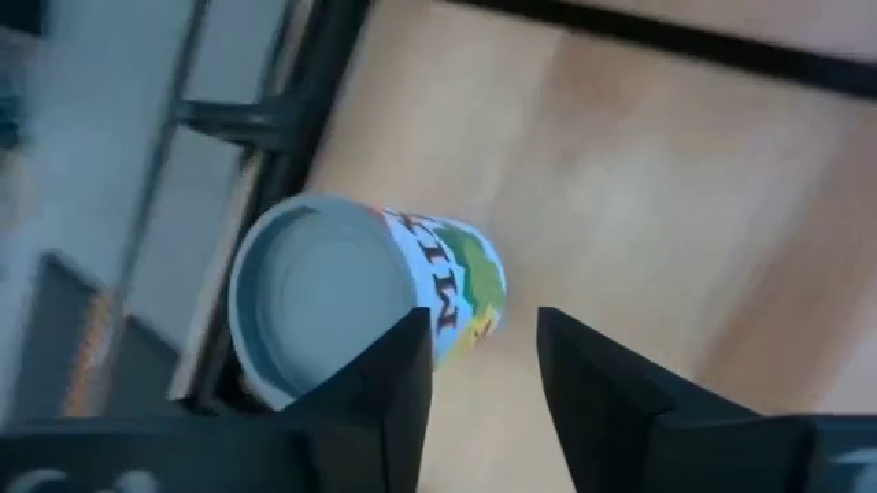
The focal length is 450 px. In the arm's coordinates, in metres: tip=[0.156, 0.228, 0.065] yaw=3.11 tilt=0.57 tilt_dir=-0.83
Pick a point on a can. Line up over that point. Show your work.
Can: at (343, 262)
Where the gripper would land: (547, 305)
Error right in the image: about -0.045 m
Error up in the image: about 0.018 m
Image right, in the arm's axes = (cos(yaw), sin(yaw)) = (cos(3.11), sin(3.11)) = (-1.000, 0.032)
Image up, in the arm's axes = (-sin(yaw), cos(yaw)) = (-0.032, -1.000)
Move = error right * image right + error up * image up = -0.045 * (-1.000, 0.032) + 0.018 * (-0.032, -1.000) = (0.044, -0.019) m
Target = tip + move = (0.156, 0.228) + (0.044, -0.019) = (0.200, 0.209) m
Length of the move = sqrt(0.044^2 + (-0.019)^2) = 0.048 m
Lined up already (within 0.02 m)? 0.048 >= 0.02, so no
